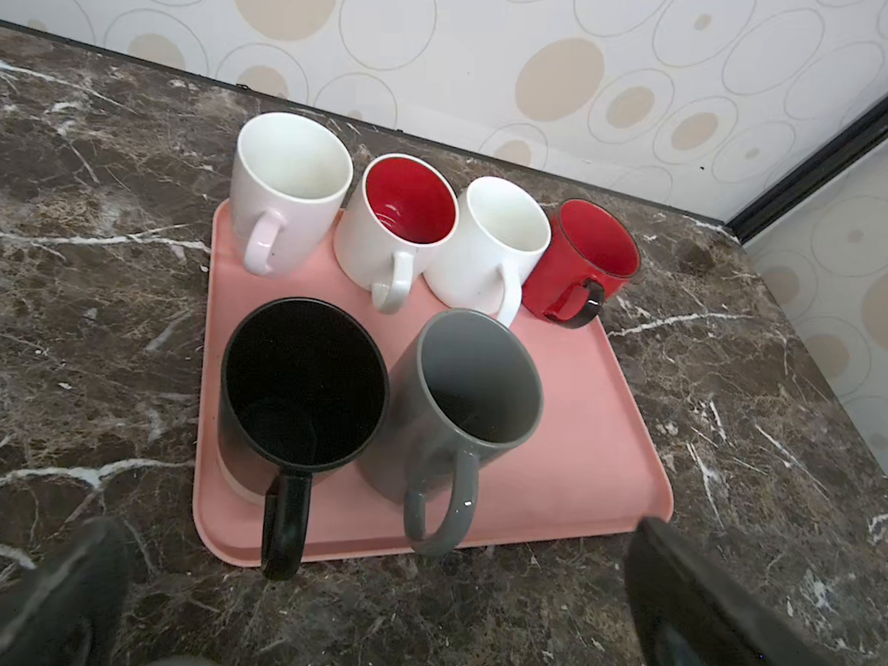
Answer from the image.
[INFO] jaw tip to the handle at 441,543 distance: 18.4 cm.
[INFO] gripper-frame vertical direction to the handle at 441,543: Down.
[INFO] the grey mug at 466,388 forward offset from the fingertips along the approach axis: 19.9 cm.
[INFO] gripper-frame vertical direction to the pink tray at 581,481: Down.
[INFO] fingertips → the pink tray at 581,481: 36.7 cm.
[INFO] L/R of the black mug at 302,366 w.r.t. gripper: Left.
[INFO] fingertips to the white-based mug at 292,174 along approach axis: 31.5 cm.
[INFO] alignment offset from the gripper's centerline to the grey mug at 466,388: 6.4 cm right / 12.7 cm down.
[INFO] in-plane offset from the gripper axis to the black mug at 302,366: 4.2 cm left / 10.7 cm down.
